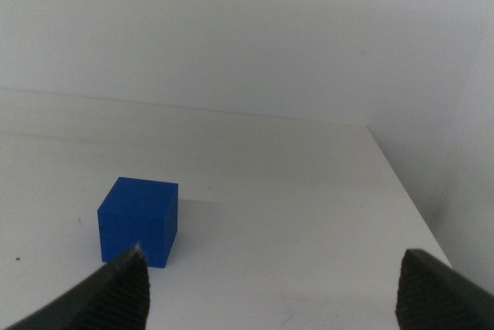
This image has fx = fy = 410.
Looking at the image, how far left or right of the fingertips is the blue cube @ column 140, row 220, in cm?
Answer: left 9.4 cm
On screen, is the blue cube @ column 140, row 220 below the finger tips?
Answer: no
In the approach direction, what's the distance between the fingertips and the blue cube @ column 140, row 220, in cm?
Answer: 18.1 cm
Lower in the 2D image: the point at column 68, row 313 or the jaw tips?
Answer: the point at column 68, row 313
